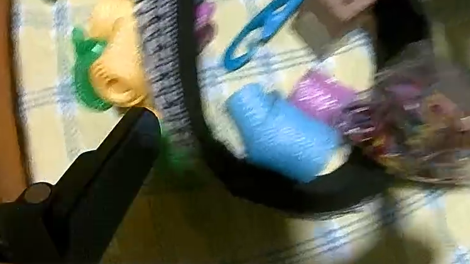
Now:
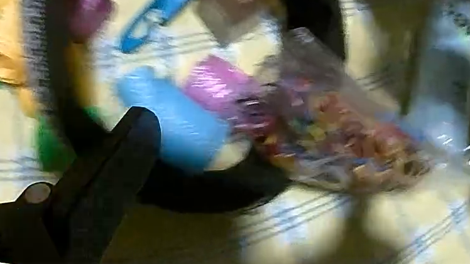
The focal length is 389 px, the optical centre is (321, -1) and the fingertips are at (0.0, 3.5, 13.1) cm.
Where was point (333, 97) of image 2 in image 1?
[441, 99]
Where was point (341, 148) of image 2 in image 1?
[444, 142]
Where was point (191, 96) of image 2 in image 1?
[300, 107]
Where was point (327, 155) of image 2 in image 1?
[430, 152]
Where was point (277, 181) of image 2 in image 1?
[380, 179]
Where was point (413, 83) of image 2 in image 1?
out of view
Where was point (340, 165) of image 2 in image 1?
[441, 160]
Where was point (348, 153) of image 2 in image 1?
[450, 146]
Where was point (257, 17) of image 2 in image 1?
[352, 32]
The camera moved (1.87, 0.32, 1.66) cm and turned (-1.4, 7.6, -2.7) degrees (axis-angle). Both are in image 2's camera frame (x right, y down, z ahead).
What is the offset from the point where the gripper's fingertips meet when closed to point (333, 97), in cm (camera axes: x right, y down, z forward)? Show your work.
Same point in image 1: (441, 99)
Lens distortion: too large to triangulate
Depth by eye ≈ 11.3 cm
Right of the camera = (x - centre x) × depth / focal length = (333 - 321) × 11.3 / 389 = 0.3 cm
Down from the camera = (y - centre y) × depth / focal length = (97 - (-1)) × 11.3 / 389 = 2.8 cm
From the fingertips = (right, down, depth) - fingertips = (0.3, 2.8, 11.3) - (0.0, 3.5, 13.1) = (0.3, -0.7, -1.8) cm
Between the fingers? maybe
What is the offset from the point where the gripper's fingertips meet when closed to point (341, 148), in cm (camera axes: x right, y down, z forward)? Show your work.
Same point in image 1: (444, 142)
Lens distortion: too large to triangulate
Depth by eye ≈ 12.1 cm
Right of the camera ≈ 0.7 cm
Down from the camera ≈ 4.9 cm
From the fingertips = (right, down, depth) - fingertips = (0.7, 4.9, 12.1) - (0.0, 3.5, 13.1) = (0.7, 1.4, -1.0) cm
Between the fingers? maybe
